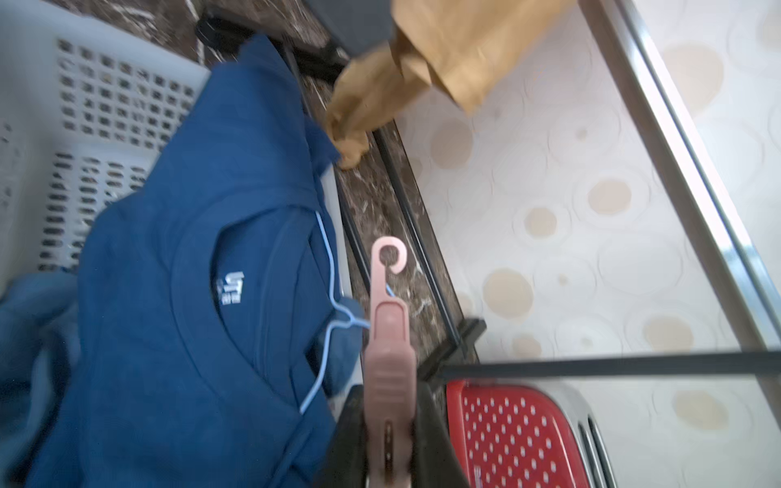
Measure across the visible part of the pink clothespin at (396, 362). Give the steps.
Real size ≈ 1.4 cm
Opposite edges: (364, 362), (415, 362)
Size in the image = 415 − 364 = 51 px
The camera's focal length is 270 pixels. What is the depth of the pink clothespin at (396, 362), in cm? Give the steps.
Depth = focal length × real size ÷ size in the image = 270 × 1.4 ÷ 51 = 7.4 cm
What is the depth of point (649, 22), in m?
0.400
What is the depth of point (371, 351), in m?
0.071
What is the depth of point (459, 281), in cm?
65.7
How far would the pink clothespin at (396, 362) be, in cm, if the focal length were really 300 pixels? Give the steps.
Depth = focal length × real size ÷ size in the image = 300 × 1.4 ÷ 51 = 8.2 cm
